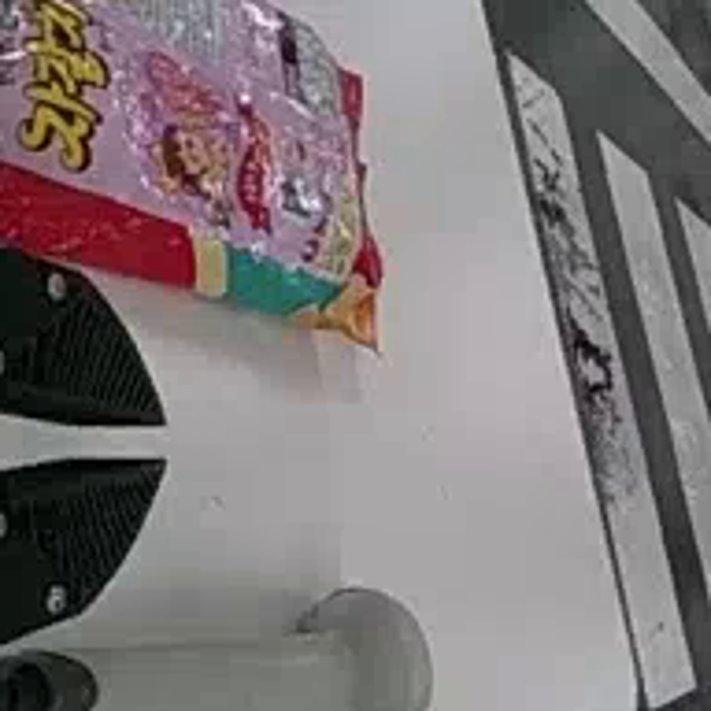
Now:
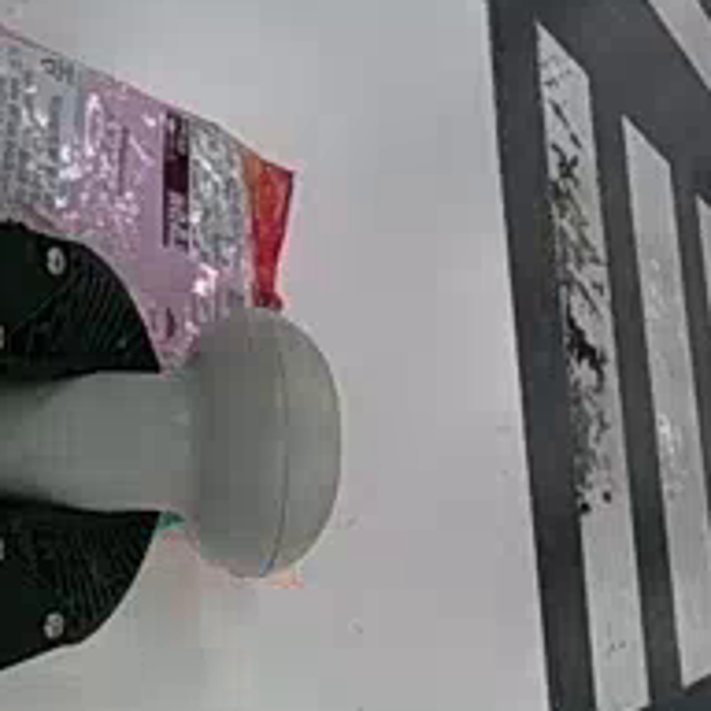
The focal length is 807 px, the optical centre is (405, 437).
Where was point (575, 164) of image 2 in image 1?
[558, 178]
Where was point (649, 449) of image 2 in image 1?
[665, 445]
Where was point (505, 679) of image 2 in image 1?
[569, 521]
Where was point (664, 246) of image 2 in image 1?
[652, 248]
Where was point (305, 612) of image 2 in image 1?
[406, 427]
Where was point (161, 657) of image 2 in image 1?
[309, 433]
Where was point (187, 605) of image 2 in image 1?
[321, 400]
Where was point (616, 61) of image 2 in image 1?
[585, 82]
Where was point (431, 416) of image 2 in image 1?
[481, 297]
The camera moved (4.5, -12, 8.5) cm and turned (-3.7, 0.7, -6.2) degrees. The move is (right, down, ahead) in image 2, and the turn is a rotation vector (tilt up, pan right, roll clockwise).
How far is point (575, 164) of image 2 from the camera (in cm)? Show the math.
In image 1: (558, 178)
Lens distortion: small
Corrected for the turn = (558, 178) rotated by (3.7, -0.7, 6.2) degrees = (582, 138)
Disparity in y = 138 - 164 = -26 px
Pixels from centre = 138 - 437 = -299 px
Depth = (focal length * move down - pixels from centre * move ahead) / disparity = (807 * (-12) - (-299) * 8.5) / (-26) = (-9684 - (-2541.5)) / (-26) = -7142.5 / (-26) = 274.7 cm
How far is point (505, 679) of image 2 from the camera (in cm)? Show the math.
In image 1: (569, 521)
Lens distortion: small
Corrected for the turn = (569, 521) rotated by (3.7, -0.7, 6.2) degrees = (551, 485)
Disparity in y = 485 - 679 = -194 px
Pixels from centre = 485 - 437 = 48 px
Depth = (focal length * move down - pixels from centre * move ahead) / disparity = (807 * (-12) - 48 * 8.5) / (-194) = (-9684 - 408) / (-194) = -10092 / (-194) = 52.0 cm
